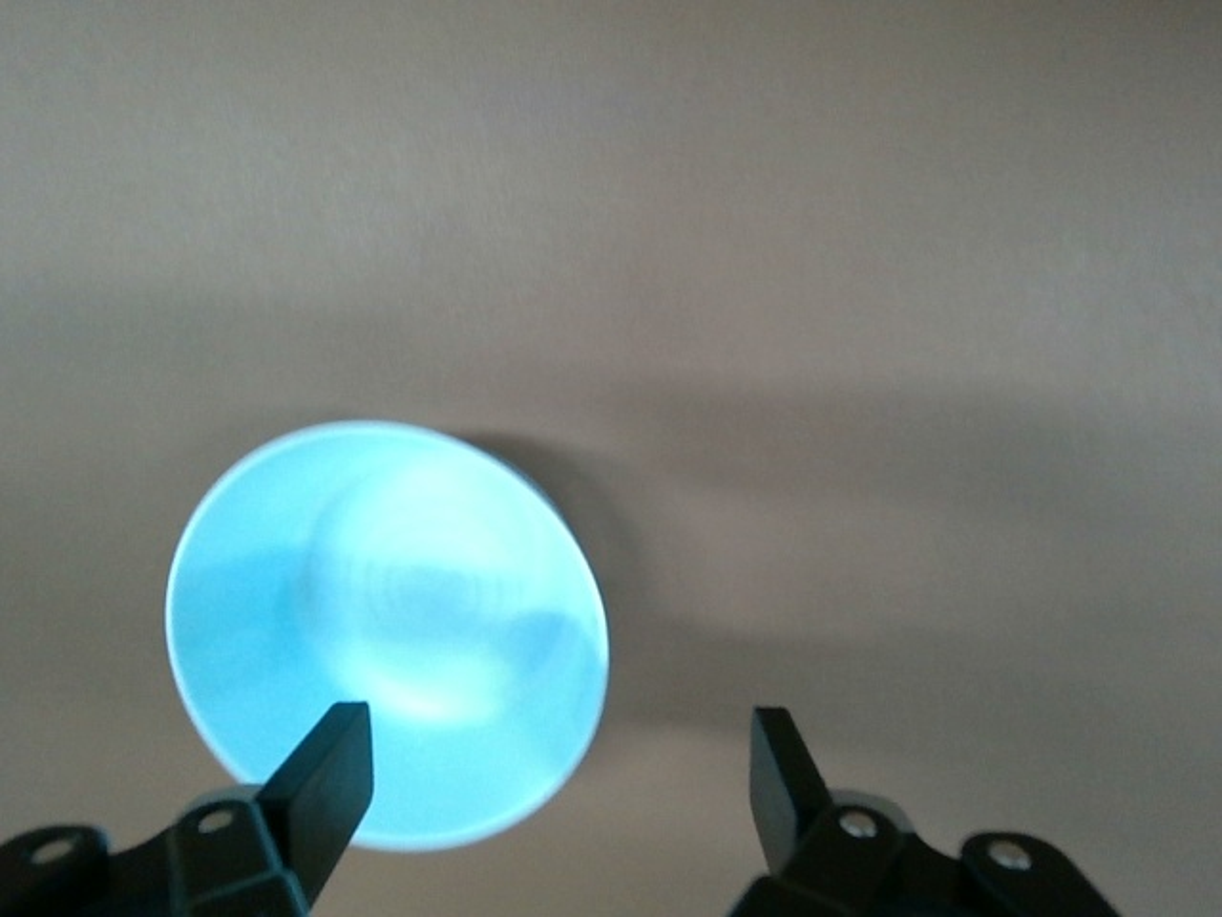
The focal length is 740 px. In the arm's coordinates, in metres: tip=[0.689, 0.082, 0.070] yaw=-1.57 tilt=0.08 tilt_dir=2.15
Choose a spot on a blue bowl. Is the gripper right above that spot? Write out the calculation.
Blue bowl: pixel (390, 631)
Where the gripper would land: (586, 647)
Offset right in the picture ≈ -0.066 m
Offset up in the picture ≈ -0.006 m (measured parallel to the ground, though from here the point appears above the landing spot)
Picture right, in the arm's axes = (cos(yaw), sin(yaw)) = (cos(-1.57), sin(-1.57)) = (0.001, -1.000)
Picture up, in the arm's axes = (-sin(yaw), cos(yaw)) = (1.000, 0.001)
Move = offset right × picture right + offset up × picture up = -0.066 × (0.001, -1.000) + (-0.006) × (1.000, 0.001) = (-0.006, 0.066) m
Goal = tip + move = (0.689, 0.082) + (-0.006, 0.066) = (0.683, 0.148) m
Length of the move = √((-0.006)² + 0.066²) = 0.066 m
Lined up (within 0.02 m)? 0.066 ≥ 0.02, so no
